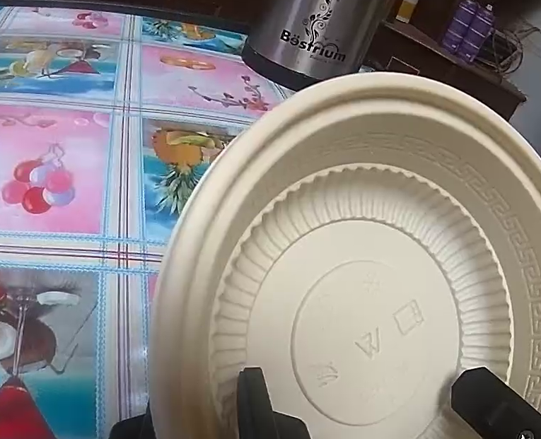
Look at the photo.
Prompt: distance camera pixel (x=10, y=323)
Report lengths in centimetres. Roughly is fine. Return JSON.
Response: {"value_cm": 15}

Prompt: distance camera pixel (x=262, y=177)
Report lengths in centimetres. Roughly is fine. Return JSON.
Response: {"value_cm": 11}

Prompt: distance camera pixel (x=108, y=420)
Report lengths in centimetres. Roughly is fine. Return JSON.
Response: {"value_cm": 14}

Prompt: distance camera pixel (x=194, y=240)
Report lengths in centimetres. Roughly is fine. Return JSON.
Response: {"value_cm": 9}

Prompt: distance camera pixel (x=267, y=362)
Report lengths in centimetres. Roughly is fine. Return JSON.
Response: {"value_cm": 13}

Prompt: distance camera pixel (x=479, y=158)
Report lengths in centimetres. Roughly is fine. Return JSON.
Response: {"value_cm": 13}

